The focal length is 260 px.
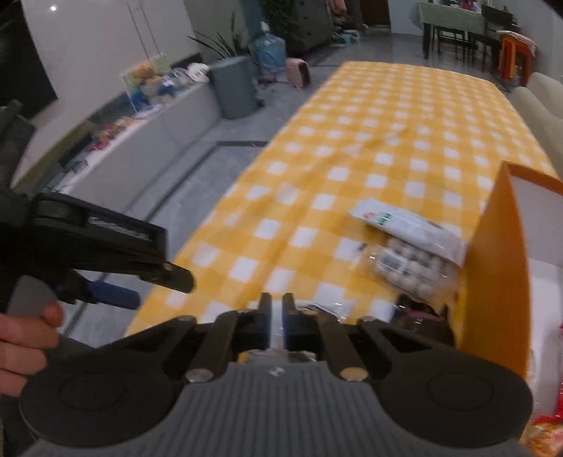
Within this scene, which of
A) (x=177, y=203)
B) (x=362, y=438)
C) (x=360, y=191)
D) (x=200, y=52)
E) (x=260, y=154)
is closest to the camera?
(x=362, y=438)

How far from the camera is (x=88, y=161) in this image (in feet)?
3.47

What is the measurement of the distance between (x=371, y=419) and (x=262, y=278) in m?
0.24

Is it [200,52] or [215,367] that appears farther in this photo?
[200,52]

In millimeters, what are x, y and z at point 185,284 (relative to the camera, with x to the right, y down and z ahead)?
(-67, 37, 184)

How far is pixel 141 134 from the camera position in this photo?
118.4 cm

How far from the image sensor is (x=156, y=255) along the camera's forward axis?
136 mm

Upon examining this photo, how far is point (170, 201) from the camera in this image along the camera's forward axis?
3.780 ft

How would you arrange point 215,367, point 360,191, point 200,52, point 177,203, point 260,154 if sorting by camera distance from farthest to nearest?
point 200,52 > point 177,203 > point 260,154 > point 360,191 > point 215,367

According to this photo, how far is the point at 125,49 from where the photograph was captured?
3.597 feet

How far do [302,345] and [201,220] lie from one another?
98.0 centimetres

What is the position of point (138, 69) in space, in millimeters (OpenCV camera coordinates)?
(-833, -991, 1184)

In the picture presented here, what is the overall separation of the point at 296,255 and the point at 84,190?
1.17 metres

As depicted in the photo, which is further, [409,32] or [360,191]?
[409,32]

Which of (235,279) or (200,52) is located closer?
(235,279)

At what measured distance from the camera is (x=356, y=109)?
0.51m

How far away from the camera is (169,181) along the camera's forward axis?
1.27 m

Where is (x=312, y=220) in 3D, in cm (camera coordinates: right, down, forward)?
(4.3, -1.7, 31.9)

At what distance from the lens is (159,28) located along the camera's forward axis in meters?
1.21

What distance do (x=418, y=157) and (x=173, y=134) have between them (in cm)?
137.8

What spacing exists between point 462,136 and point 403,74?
41.5cm

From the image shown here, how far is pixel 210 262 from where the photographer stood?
30.9 centimetres

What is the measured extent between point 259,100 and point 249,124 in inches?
11.89
